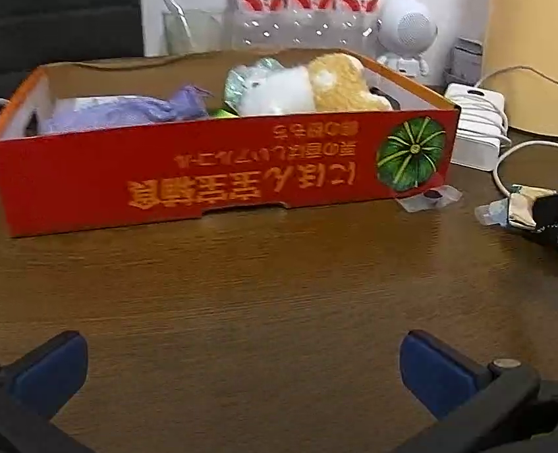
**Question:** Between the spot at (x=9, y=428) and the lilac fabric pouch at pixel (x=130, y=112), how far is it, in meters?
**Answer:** 0.349 meters

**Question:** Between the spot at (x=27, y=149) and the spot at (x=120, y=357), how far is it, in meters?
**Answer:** 0.139 meters

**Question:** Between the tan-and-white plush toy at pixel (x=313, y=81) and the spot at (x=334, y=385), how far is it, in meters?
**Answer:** 0.283 meters

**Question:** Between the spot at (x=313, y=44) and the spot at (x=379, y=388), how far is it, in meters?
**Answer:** 0.475 meters

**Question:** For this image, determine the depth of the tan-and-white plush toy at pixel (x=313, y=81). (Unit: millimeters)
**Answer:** 414 millimeters

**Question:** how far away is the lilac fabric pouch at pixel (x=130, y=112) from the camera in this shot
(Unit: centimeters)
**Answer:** 38.2 centimeters

